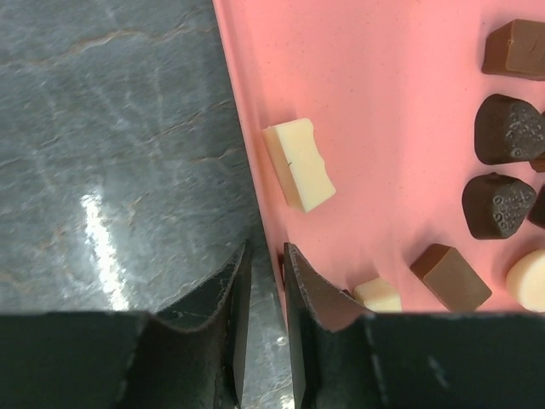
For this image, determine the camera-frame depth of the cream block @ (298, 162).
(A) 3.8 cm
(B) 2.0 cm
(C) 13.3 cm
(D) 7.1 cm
C
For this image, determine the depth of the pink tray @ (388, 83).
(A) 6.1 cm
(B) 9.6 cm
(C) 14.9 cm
C
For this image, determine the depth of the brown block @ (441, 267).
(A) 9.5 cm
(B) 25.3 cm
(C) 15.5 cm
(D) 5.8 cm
C
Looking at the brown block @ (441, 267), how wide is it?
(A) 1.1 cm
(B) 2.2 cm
B
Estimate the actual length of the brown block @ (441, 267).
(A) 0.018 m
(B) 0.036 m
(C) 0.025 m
B
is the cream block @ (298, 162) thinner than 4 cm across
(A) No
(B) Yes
B
